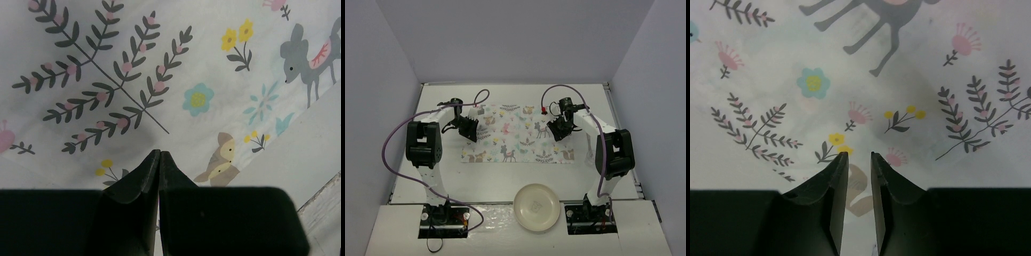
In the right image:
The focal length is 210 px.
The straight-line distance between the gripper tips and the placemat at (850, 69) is 6.7 centimeters.
